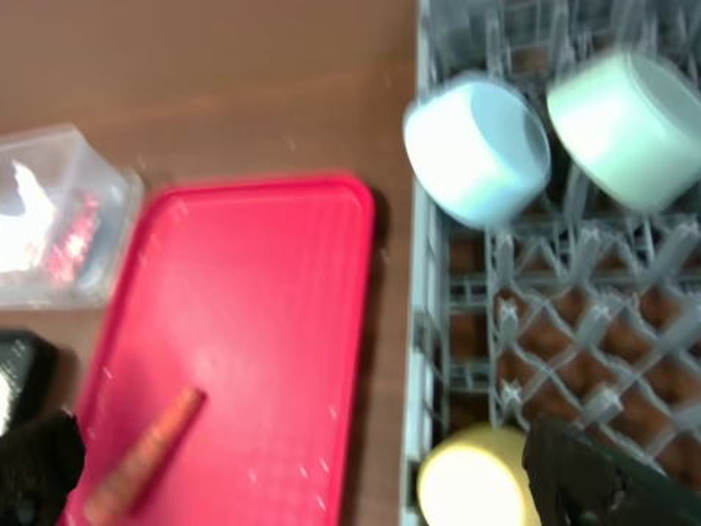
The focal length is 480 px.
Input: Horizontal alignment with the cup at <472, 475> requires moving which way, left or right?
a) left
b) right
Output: b
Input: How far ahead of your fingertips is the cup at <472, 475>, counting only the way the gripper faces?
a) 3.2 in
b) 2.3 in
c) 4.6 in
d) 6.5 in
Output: c
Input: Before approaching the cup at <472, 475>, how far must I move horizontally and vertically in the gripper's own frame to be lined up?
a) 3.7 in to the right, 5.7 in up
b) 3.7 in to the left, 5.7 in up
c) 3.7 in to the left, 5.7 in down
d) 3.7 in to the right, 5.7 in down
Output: d
